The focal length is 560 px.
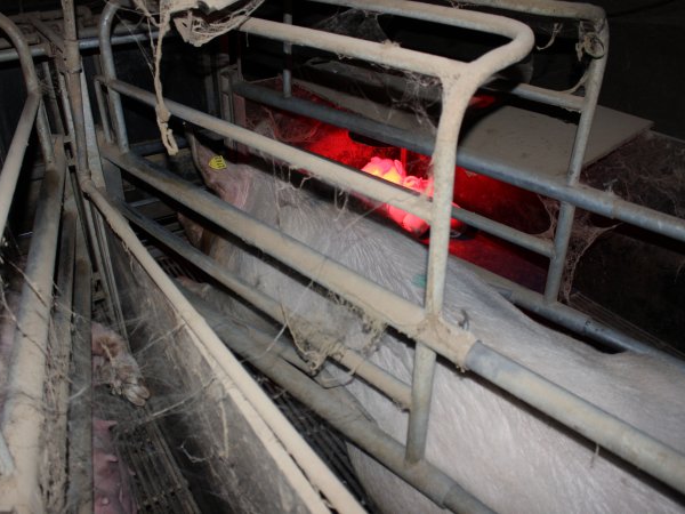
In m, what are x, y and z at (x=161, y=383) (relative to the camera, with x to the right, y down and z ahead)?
(-0.67, 0.47, 2.08)

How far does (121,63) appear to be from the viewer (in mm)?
3285

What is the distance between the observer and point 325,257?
1417mm

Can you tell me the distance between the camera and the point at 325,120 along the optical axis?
2.57 meters

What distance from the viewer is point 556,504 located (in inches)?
56.0

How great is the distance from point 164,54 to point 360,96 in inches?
48.7

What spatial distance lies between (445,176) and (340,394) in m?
1.03

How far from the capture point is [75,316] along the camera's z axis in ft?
6.97

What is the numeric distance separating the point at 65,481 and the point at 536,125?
2.63m

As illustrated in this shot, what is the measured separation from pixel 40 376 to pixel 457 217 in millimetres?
1646

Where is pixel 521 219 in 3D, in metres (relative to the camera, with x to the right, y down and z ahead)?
(1.18, -0.24, 3.75)

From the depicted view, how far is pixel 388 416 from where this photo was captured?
1.78 metres

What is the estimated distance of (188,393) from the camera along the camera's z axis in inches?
69.2

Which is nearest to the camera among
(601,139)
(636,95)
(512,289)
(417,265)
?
(417,265)

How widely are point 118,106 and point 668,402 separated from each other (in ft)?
6.99

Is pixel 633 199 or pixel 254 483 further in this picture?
pixel 633 199

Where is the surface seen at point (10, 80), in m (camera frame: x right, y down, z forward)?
(-1.79, -0.95, 3.01)

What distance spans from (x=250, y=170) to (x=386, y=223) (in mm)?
887

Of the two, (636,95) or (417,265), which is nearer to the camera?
(417,265)

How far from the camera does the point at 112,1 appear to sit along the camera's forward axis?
203cm

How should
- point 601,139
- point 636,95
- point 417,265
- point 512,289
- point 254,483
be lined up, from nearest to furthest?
point 254,483 < point 417,265 < point 512,289 < point 601,139 < point 636,95

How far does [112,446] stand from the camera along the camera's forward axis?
1.89 meters

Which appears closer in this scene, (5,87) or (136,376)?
(136,376)
